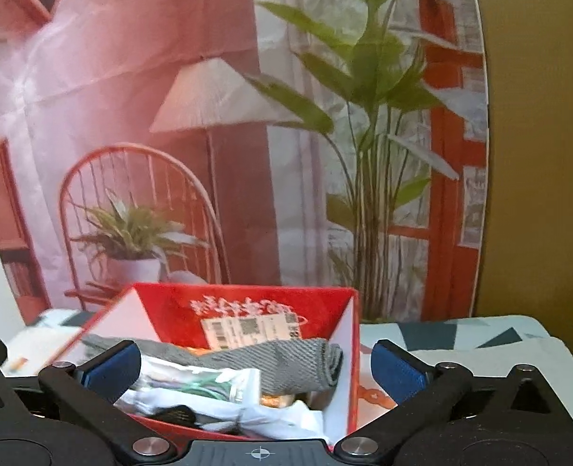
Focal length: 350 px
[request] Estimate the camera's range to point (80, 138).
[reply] 0.646 meters
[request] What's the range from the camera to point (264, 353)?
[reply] 0.333 meters
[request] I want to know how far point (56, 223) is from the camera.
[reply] 0.728 meters
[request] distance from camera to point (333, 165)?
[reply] 0.601 meters
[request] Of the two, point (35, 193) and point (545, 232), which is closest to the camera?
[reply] Point (545, 232)
